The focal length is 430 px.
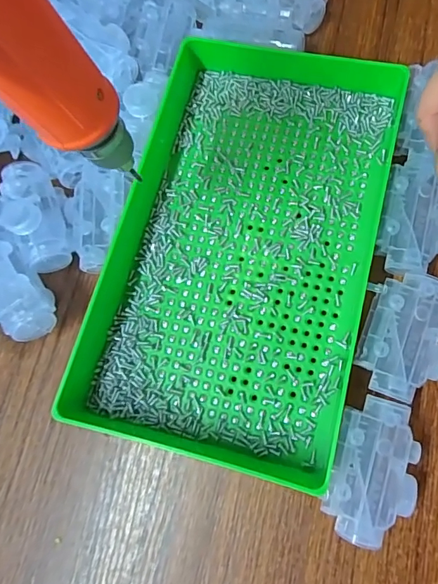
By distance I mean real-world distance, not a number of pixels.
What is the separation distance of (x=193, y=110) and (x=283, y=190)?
88 mm

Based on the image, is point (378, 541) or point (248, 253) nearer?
point (378, 541)

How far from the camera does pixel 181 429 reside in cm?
25.5

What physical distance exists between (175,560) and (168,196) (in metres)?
0.212

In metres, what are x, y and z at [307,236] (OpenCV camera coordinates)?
(0.055, -0.035, 0.260)

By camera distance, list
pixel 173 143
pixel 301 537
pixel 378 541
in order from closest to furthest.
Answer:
pixel 378 541, pixel 301 537, pixel 173 143

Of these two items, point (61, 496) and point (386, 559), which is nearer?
point (386, 559)

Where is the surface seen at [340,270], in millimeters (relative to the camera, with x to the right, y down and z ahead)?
(74, -14, 254)

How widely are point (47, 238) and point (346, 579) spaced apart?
0.836 feet

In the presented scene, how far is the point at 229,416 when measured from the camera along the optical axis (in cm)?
25.3

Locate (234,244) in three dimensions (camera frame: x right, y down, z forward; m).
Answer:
(0.011, -0.031, 0.271)

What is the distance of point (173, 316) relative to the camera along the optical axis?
27.2 cm

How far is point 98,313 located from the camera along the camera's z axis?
273 mm

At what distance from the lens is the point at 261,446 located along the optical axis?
24.4 cm

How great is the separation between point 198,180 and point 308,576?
0.237m

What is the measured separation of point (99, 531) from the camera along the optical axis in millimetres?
267

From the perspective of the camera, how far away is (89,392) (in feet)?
0.881

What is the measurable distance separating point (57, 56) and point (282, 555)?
0.841 ft

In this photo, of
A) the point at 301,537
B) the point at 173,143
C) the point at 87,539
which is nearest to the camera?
the point at 301,537

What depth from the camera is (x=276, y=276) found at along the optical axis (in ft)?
0.857

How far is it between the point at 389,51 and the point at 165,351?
0.258m

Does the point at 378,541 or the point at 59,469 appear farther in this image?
the point at 59,469

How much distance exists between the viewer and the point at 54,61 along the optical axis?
15.1cm
